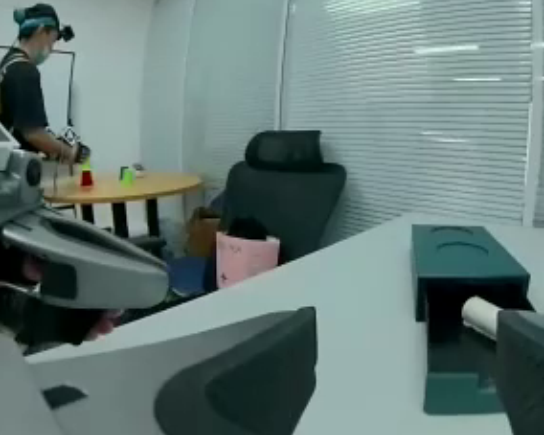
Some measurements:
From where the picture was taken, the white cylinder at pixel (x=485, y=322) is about 0.3 m away.
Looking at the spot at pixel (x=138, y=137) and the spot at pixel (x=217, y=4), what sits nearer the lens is the spot at pixel (x=217, y=4).
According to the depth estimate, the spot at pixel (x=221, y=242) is 1.1 m from the camera.
